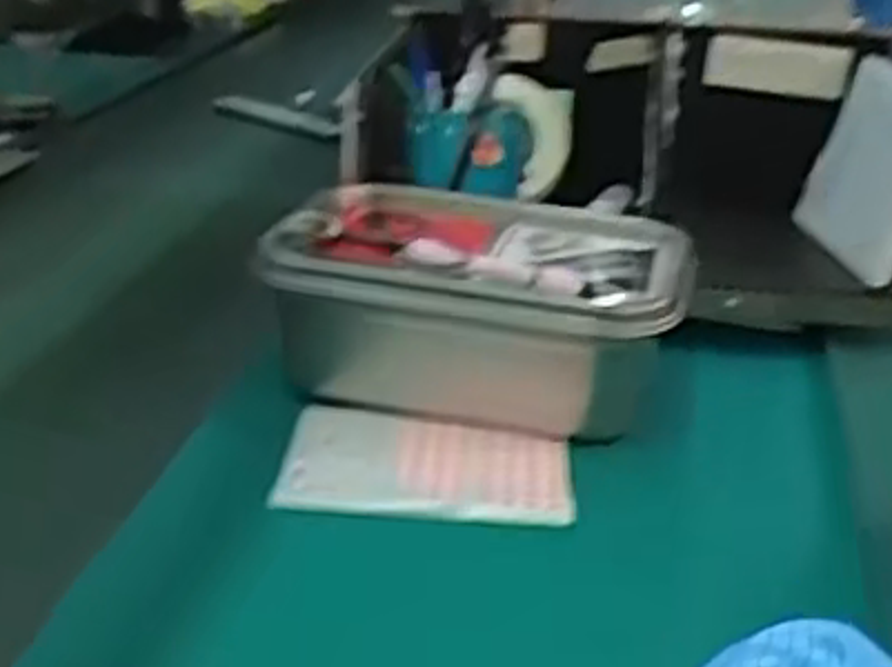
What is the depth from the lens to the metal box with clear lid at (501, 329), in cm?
77.7
